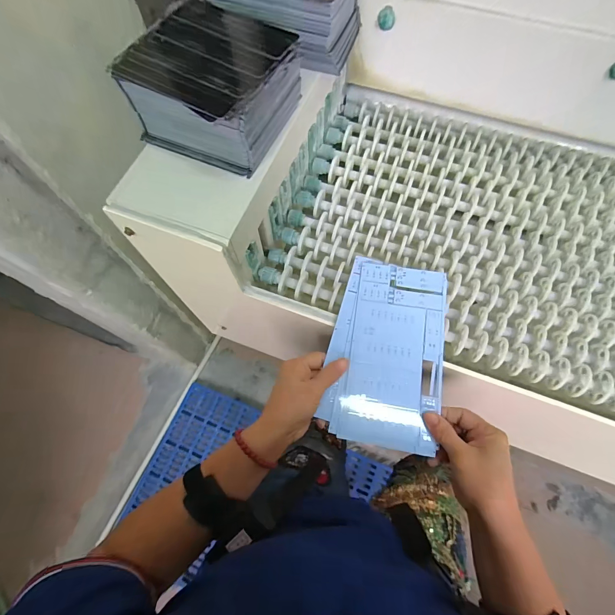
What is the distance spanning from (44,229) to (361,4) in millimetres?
599

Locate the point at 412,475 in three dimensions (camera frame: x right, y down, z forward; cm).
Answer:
(22.2, 35.8, 65.7)

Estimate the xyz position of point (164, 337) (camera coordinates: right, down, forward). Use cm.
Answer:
(-47.1, 10.5, 106.0)

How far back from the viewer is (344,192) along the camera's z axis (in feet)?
1.67

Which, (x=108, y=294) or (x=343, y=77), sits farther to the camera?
(x=108, y=294)

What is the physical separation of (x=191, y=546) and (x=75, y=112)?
63.7 centimetres

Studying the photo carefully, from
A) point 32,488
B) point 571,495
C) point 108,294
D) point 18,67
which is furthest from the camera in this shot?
point 32,488

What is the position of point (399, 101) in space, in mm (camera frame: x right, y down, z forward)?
(157, -350, 583)

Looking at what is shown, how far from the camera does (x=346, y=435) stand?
0.35 meters

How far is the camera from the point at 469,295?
430mm

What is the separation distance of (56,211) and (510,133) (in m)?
0.77

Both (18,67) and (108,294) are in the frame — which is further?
(108,294)

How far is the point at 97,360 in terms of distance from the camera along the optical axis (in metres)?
1.67

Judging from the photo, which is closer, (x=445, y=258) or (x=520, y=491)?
(x=445, y=258)

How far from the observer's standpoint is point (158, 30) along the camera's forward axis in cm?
35.3

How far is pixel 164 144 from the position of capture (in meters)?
0.40

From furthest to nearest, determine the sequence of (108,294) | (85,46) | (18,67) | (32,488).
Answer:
1. (32,488)
2. (108,294)
3. (85,46)
4. (18,67)

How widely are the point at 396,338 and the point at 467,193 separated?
273 millimetres

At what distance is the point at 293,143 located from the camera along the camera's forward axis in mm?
436

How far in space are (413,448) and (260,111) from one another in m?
0.38

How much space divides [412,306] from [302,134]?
0.904 feet

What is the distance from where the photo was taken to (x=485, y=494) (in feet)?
0.97

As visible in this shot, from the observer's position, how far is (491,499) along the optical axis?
0.966ft
